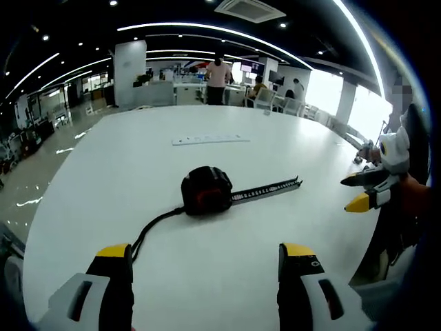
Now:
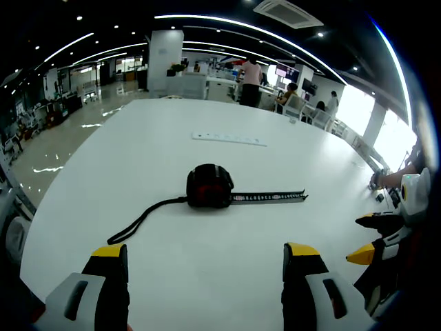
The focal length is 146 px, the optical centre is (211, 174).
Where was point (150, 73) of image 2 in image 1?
[117, 88]
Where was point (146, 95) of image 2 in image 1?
[116, 110]
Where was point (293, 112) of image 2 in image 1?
[263, 105]
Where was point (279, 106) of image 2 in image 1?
[249, 101]
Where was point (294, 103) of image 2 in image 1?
[264, 95]
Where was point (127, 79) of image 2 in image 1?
[94, 98]
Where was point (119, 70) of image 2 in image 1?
[86, 89]
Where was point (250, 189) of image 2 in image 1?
[245, 186]
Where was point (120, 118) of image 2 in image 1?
[96, 136]
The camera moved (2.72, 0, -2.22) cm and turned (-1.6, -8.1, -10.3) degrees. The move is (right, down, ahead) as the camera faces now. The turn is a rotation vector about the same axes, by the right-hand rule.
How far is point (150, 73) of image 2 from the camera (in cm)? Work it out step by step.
Same point in image 1: (117, 88)
Lens distortion: too large to triangulate
Estimated depth ≈ 398.4 cm
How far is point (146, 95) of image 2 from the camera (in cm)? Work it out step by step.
Same point in image 1: (116, 110)
Lens distortion: too large to triangulate
Estimated depth ≈ 350.8 cm
